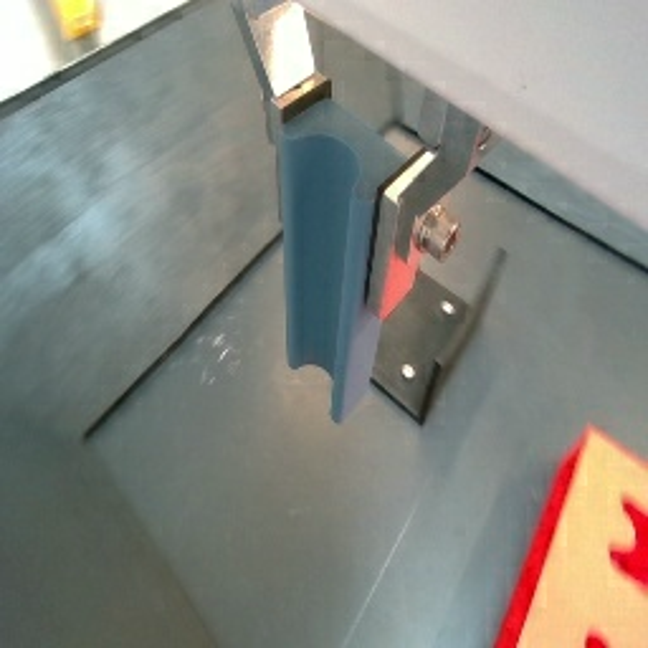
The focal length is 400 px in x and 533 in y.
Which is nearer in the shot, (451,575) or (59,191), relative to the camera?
(451,575)

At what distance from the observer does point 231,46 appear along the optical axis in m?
0.435

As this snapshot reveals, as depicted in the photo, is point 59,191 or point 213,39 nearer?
point 59,191

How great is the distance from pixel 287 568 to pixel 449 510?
135 mm

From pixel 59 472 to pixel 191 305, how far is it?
158 mm

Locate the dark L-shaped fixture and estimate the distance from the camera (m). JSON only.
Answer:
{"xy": [426, 350], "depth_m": 0.386}

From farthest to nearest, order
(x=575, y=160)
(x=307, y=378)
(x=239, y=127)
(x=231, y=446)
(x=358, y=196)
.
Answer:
(x=239, y=127) → (x=307, y=378) → (x=231, y=446) → (x=358, y=196) → (x=575, y=160)

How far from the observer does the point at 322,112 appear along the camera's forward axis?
129 mm

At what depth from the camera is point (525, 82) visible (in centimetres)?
6.5

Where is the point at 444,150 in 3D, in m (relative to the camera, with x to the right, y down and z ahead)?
(0.033, -0.034, 0.102)

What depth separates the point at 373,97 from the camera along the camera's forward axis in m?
0.553

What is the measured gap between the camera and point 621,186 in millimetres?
60

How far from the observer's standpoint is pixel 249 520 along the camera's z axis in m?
0.321

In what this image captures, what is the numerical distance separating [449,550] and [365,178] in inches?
10.54

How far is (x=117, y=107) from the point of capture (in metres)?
0.374

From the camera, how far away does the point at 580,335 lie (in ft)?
1.316

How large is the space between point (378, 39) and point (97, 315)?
13.72 inches

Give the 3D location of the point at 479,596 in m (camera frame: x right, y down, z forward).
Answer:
(0.121, 0.150, 0.292)

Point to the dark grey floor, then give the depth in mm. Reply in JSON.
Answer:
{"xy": [153, 305], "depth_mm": 383}
